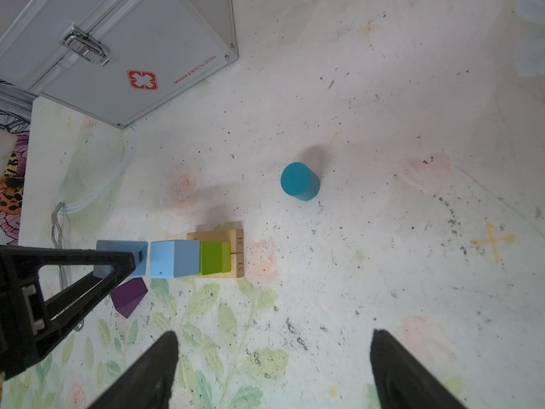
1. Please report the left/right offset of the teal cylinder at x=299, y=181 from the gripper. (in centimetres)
right 2.5 cm
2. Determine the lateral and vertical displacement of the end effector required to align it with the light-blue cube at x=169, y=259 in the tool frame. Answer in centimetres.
left 8.4 cm, down 3.6 cm
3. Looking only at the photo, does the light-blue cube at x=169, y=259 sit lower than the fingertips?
no
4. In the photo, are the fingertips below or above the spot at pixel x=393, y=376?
above
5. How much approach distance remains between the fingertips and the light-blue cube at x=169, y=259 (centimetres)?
9.8 cm
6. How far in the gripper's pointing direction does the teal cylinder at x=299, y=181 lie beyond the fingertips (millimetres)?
143 mm
